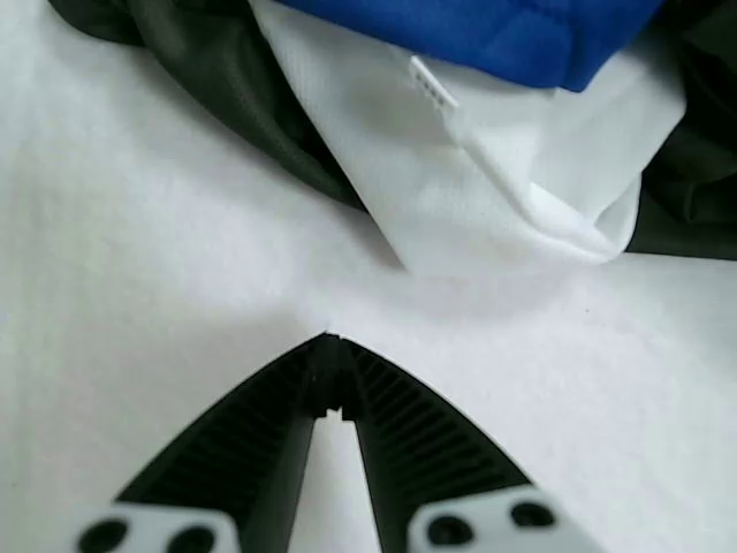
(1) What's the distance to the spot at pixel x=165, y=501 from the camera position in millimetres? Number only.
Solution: 80
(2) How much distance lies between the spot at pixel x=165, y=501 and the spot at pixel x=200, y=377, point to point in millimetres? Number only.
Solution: 81
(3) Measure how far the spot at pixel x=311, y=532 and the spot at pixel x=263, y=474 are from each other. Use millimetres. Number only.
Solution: 83
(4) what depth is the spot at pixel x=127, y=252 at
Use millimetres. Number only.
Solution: 163
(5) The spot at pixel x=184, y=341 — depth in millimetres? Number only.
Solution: 161
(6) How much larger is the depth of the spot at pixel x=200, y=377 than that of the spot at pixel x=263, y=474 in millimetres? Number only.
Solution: 72
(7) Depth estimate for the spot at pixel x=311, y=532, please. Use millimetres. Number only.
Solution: 157
